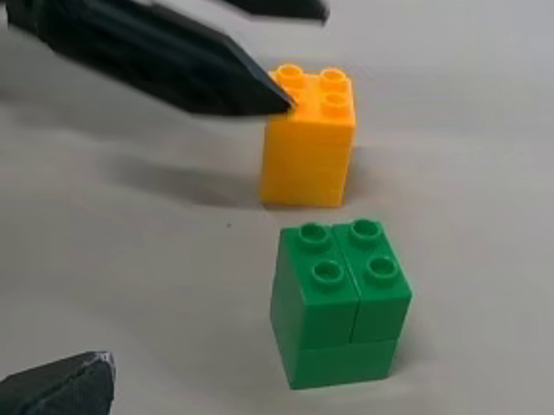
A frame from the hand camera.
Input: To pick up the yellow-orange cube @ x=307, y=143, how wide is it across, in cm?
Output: 3 cm
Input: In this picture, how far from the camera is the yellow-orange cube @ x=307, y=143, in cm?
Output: 26 cm
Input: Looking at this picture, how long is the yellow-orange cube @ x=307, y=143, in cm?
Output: 5 cm
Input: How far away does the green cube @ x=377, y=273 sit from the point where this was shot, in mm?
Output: 209 mm
